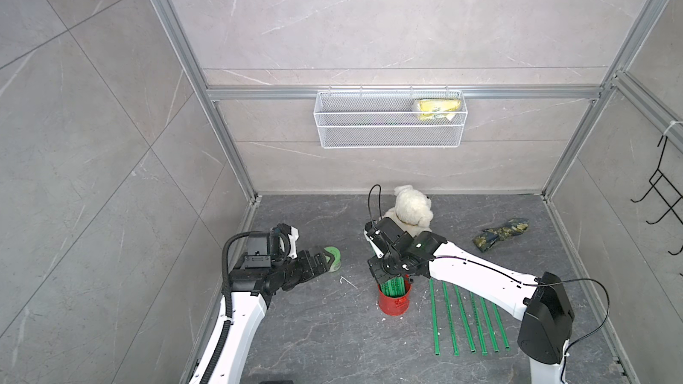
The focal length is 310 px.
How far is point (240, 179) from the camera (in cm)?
118.7
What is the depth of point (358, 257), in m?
1.040
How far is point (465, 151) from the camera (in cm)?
112.1
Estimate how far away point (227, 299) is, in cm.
50.7
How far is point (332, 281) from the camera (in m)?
0.990
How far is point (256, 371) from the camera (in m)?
0.820
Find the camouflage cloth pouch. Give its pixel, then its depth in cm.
(483, 242), 106.7 cm
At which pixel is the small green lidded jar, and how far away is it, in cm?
(334, 251), 100.2 cm
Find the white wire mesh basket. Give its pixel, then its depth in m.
(433, 118), 0.908 m
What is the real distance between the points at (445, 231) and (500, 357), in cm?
44.2
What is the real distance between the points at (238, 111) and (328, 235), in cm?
49.8
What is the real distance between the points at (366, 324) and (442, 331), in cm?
21.7
